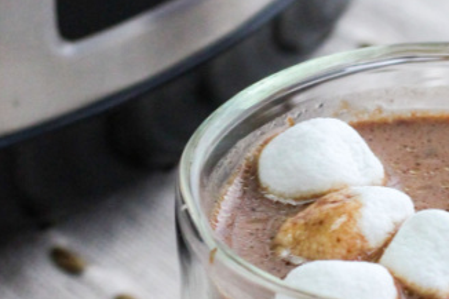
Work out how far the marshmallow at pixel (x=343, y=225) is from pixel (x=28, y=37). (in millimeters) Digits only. 93
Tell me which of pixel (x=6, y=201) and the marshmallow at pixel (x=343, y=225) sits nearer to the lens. marshmallow at pixel (x=343, y=225)
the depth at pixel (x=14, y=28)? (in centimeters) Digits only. 45.0
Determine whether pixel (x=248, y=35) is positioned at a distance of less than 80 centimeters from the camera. yes
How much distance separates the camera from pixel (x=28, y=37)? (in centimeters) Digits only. 45.3
